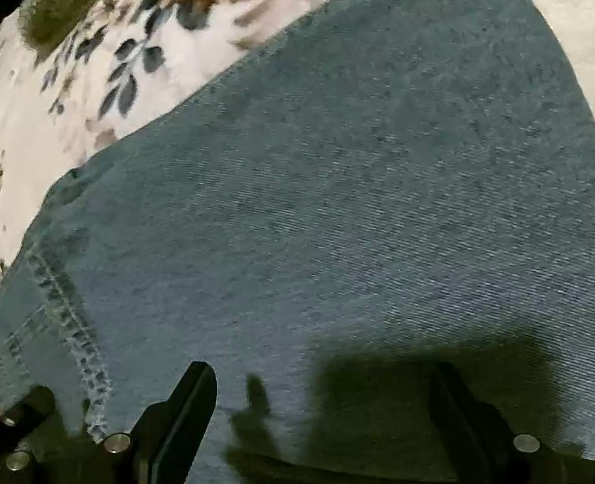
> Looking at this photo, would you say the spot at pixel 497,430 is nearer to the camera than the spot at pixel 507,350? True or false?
True
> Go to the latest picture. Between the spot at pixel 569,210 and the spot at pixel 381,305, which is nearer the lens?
Pretty sure it's the spot at pixel 569,210.
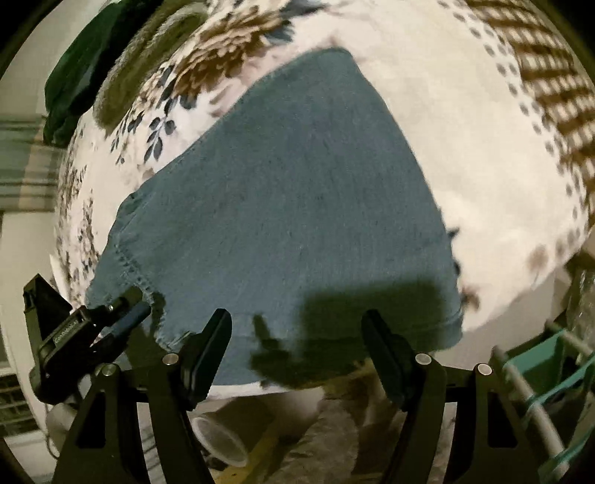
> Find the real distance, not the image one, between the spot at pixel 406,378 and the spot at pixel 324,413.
I get 70.9 cm.
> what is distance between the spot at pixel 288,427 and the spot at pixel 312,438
It's about 38.2 cm.
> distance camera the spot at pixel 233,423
Approximately 67.5 cm.
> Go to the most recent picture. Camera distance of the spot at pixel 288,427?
Roughly 74.1 cm from the viewpoint.
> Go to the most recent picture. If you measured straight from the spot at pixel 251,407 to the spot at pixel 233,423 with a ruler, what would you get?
11.8 cm or so.
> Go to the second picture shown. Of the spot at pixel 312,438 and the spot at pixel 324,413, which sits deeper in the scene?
That would be the spot at pixel 324,413.
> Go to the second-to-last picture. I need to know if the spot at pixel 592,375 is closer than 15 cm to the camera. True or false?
True
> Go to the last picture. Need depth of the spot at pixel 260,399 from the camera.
Maybe 78.5 cm.
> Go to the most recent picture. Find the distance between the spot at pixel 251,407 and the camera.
I'd estimate 78.0 cm.
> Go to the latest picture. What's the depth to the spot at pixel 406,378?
I'd estimate 6.4 cm.
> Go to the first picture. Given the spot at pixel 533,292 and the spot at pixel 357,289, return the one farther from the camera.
Looks like the spot at pixel 357,289.
